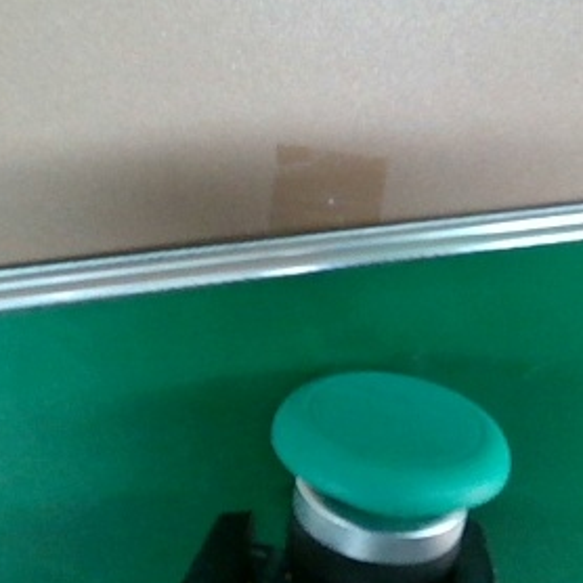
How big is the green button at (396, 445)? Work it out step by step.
Real size ≈ 3.9 cm
Endpoints: (273, 445), (506, 445)
Size in pixels = 506 − 273 = 233 px
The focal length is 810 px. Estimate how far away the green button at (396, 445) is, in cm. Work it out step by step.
Depth = focal length × real size ÷ size in pixels = 810 × 3.9 ÷ 233 = 13.6 cm
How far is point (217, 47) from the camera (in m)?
0.207
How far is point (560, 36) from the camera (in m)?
0.212
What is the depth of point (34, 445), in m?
0.154
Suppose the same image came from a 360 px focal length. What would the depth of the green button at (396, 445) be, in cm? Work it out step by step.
Depth = focal length × real size ÷ size in pixels = 360 × 3.9 ÷ 233 = 6.0 cm
